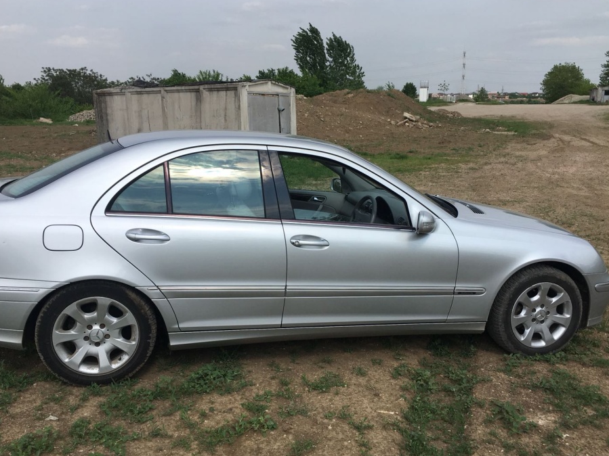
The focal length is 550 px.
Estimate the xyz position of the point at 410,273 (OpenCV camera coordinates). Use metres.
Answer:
(0.72, 0.31, 3.73)

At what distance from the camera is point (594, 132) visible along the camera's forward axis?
79.1 feet

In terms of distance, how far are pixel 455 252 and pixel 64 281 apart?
98.5 inches

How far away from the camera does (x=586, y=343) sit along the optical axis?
14.2ft

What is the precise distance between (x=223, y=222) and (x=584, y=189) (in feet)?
32.8

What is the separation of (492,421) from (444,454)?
505 millimetres

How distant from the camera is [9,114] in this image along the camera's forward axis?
37.9 meters

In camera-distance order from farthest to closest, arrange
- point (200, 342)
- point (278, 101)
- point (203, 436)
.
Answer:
1. point (278, 101)
2. point (200, 342)
3. point (203, 436)

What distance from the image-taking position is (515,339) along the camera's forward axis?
157 inches

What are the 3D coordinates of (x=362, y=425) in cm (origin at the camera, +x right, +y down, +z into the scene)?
(34, 115, 317)

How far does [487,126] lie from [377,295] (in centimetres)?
2882

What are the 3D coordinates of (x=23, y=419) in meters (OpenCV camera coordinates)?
(-1.60, 1.09, 3.14)

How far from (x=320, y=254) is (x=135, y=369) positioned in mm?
1382

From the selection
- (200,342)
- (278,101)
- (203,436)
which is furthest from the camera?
(278,101)

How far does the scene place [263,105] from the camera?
17.3 metres

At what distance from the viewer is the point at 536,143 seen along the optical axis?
2077 cm

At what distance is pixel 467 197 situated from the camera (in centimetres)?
1048

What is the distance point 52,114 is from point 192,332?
4071cm

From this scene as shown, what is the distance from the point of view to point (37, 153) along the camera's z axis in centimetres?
1797

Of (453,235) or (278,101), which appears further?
(278,101)

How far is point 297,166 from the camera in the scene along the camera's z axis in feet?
13.7

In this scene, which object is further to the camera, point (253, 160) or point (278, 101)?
point (278, 101)

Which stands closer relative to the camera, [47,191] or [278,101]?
[47,191]
